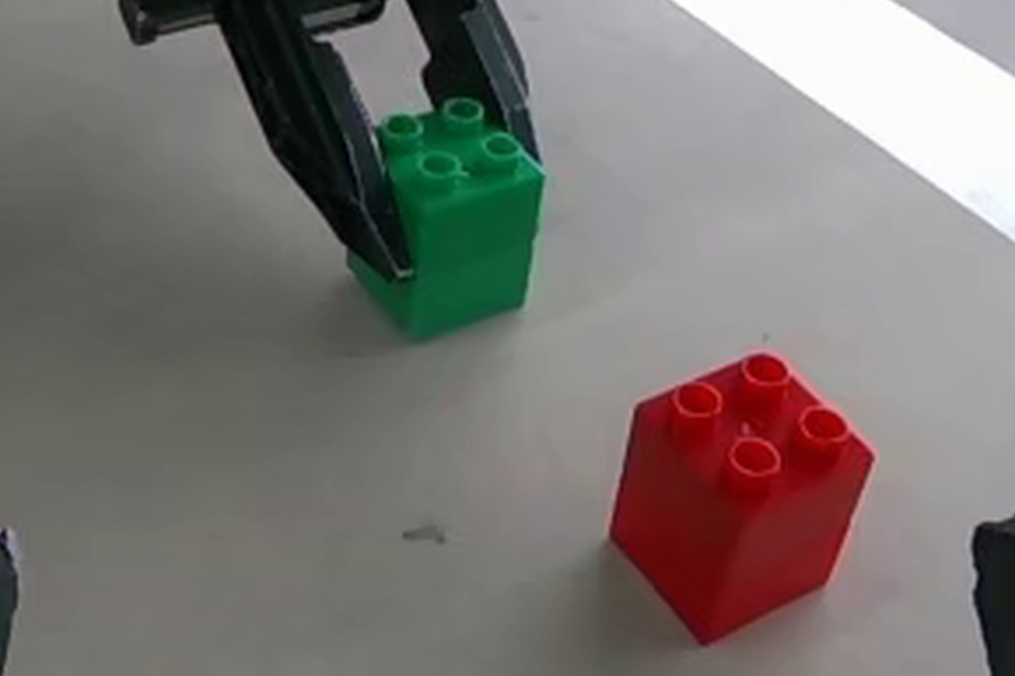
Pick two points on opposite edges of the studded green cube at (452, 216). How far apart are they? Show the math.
Real size ~ 5.1 cm
Endpoints: (425, 336), (478, 104)
Size in the image = sqrt((478 - 425)**2 + (336 - 104)**2) = 238 px
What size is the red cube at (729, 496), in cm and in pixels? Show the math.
Real size ~ 4.5 cm
Endpoints: (643, 570), (832, 409)
Size in the image = sqrt((832 - 643)**2 + (570 - 409)**2) = 248 px
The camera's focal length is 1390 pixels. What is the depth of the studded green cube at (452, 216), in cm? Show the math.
Depth = focal length * real size / size in the image = 1390 * 5.1 / 238 = 29.8 cm
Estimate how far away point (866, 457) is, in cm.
23.4
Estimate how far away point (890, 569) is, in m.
0.26
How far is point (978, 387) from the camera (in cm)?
29.1
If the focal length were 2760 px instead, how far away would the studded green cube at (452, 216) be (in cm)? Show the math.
Depth = focal length * real size / size in the image = 2760 * 5.1 / 238 = 59.1 cm
